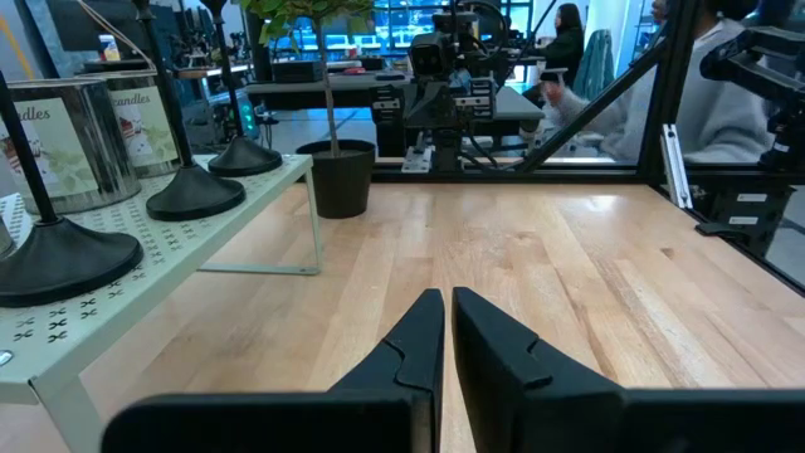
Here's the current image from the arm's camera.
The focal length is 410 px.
[request] Estimate the sideways and vertical offset of the round can seen at (66, 111) from the gripper's line of sight. Report lengths in centimeters. Format: JSON Positive means left and up.
[reply] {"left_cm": 24.9, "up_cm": 3.8}
[request] How far in front of the end effector tip, along its axis, is the candle stick holder seen at (71, 258) (centimeters)? Format: JSON
[reply] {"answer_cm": 9.0}
[request] Looking at the image, how far left or right of the fingertips is the candle stick holder seen at (71, 258) (centimeters)? Format: JSON Use signs: + is left.
[reply] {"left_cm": 18.0}
